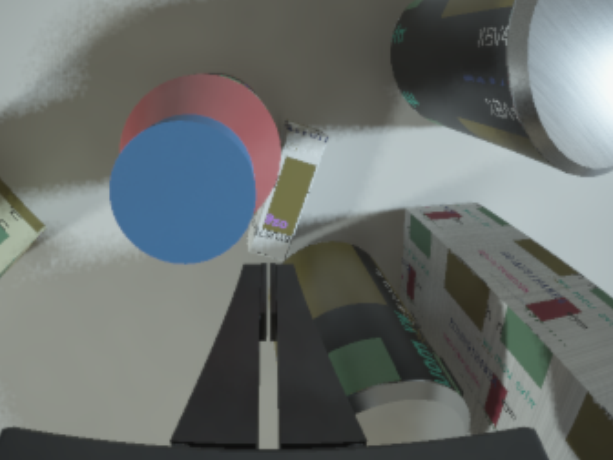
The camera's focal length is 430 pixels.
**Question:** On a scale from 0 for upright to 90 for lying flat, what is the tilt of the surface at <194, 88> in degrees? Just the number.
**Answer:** 22

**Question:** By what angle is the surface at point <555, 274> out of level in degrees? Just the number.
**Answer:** 90

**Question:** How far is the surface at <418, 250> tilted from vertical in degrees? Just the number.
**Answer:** 0

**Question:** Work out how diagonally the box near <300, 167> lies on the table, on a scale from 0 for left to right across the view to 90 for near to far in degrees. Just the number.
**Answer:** 71

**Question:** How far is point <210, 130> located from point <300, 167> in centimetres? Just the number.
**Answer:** 12

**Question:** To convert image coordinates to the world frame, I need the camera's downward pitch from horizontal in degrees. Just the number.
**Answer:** 67

